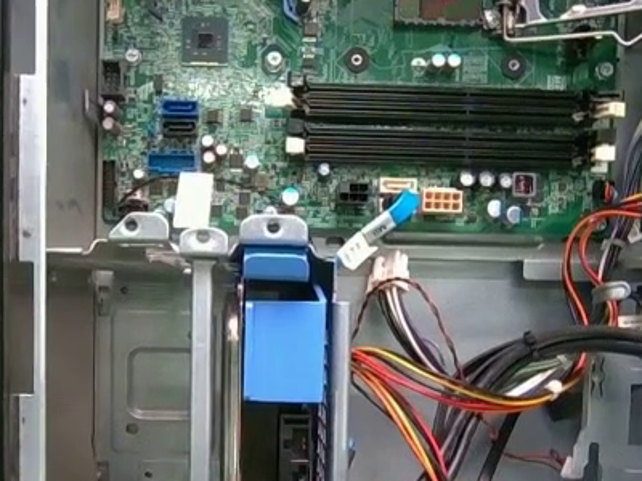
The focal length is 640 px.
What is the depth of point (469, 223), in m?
0.31
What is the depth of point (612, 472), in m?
0.27
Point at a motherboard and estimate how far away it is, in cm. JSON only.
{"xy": [334, 72], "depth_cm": 30.6}
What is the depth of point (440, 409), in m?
0.28
